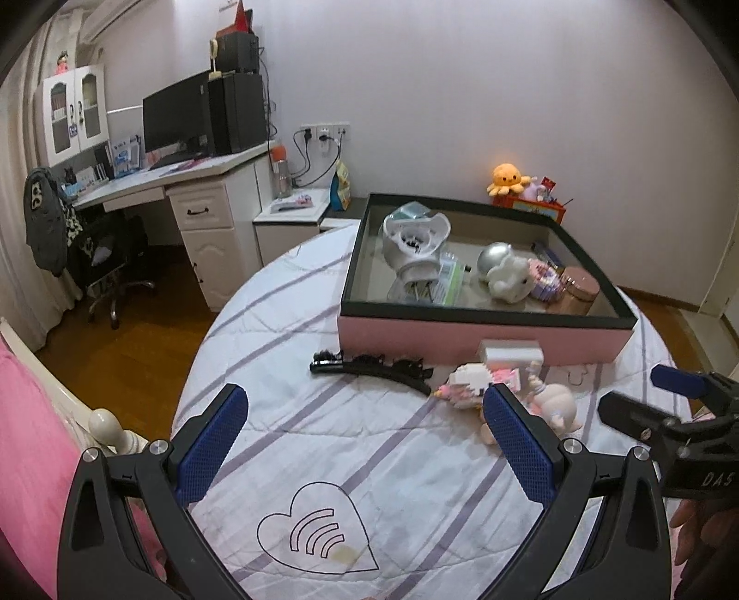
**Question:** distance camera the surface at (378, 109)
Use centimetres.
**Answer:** approximately 110.5 centimetres

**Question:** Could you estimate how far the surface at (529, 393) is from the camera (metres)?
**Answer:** approximately 0.174 metres

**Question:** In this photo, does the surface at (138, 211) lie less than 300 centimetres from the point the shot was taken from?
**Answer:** yes

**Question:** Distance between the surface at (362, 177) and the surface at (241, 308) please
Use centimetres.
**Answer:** approximately 124.4 centimetres

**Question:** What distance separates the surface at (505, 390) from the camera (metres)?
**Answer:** approximately 0.097 metres

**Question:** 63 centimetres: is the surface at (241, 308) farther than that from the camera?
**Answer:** no

